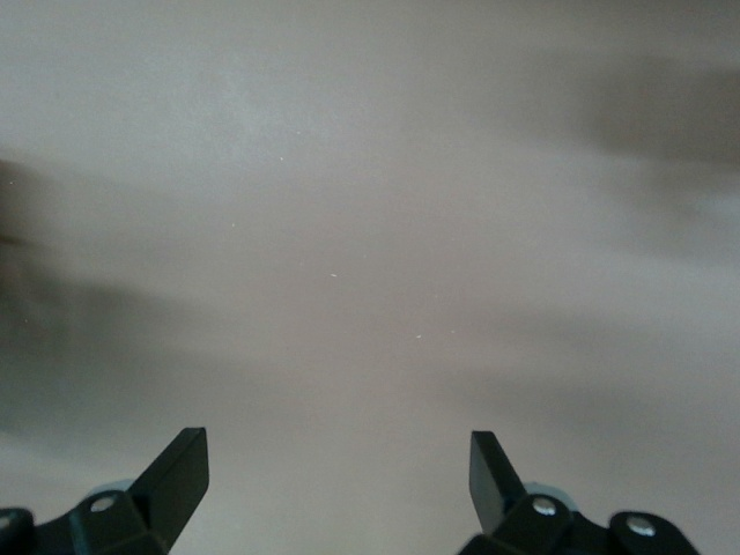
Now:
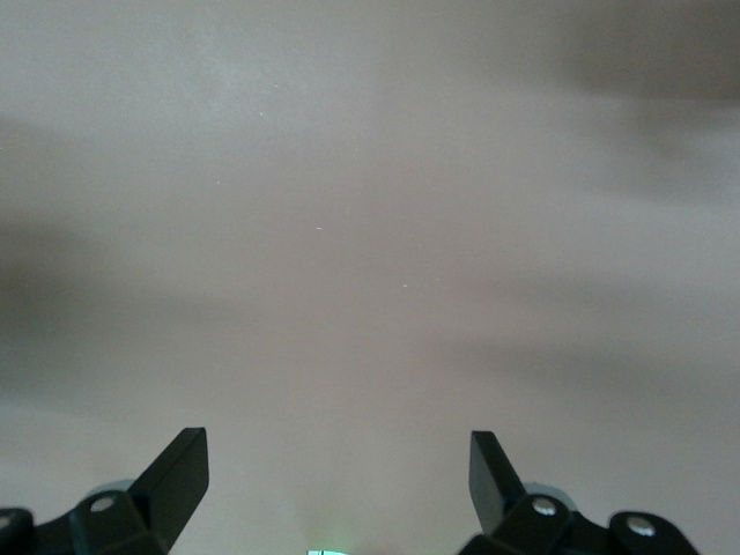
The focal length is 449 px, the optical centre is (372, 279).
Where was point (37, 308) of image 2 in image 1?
[35, 344]
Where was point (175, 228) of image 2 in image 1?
[185, 268]
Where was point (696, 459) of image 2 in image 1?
[719, 529]
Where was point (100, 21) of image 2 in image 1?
[126, 63]
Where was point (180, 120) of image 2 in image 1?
[199, 162]
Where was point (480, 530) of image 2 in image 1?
on the gripper
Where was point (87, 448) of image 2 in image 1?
[73, 495]
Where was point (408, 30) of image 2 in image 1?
[432, 85]
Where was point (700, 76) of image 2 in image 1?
[717, 142]
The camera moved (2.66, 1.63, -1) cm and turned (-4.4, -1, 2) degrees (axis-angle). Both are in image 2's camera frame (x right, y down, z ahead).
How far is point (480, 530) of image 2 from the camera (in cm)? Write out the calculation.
Same point in image 1: it moves with the camera, so can't triangulate
Depth ≈ 61.9 cm
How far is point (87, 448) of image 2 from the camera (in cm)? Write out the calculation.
Same point in image 1: (73, 495)
Lens distortion: small
Without the rotation = (73, 495) rotated by (4.4, 1, -2) degrees = (101, 461)
Disparity in x = 101 - 87 = 14 px
Pixels from centre = 101 - 372 = -271 px
Depth = (focal length × move right - pixels from centre × move ahead) / disparity = (449 × 2.66 - (-271) × (-1)) / 14 = (1194.34 - 271) / 14 = 923.34 / 14 = 66.0 cm
